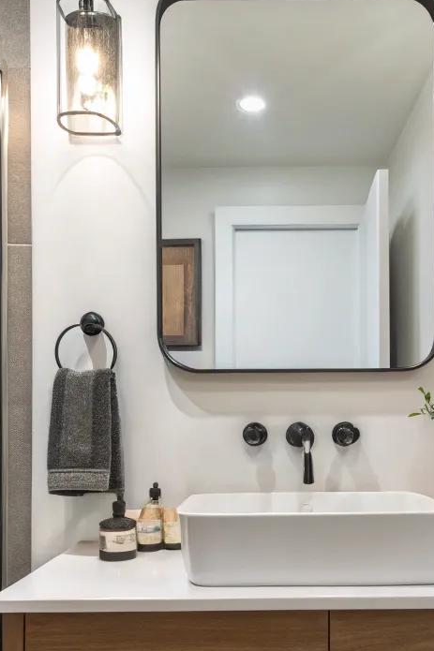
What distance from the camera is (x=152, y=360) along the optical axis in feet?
5.70

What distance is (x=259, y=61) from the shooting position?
1.79m

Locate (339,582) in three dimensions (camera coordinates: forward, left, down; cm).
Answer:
(113, -20, 42)

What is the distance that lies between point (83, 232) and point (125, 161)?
0.62 feet

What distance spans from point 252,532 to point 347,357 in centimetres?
65

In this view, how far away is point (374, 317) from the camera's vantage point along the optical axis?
167 cm

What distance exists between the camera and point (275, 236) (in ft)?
5.58

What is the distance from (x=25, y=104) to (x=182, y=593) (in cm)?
124

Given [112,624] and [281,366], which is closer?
[112,624]

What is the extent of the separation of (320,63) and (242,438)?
88cm

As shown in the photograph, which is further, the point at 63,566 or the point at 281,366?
the point at 281,366

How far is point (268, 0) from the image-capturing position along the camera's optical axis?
1.81 meters

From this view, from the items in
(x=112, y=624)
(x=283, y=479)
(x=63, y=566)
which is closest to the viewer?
(x=112, y=624)

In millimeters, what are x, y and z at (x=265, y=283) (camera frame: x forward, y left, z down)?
(1688, -114, -89)

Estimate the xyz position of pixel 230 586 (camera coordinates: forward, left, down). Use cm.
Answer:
(114, -2, 42)

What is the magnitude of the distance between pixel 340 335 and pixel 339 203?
30 centimetres

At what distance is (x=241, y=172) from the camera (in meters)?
1.74

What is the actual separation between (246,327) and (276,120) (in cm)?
47

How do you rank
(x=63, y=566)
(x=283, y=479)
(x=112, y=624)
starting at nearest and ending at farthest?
(x=112, y=624)
(x=63, y=566)
(x=283, y=479)

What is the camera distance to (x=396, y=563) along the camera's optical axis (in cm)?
111

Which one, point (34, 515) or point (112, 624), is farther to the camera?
point (34, 515)

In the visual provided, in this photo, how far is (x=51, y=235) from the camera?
1807 mm

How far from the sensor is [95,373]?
5.44 feet
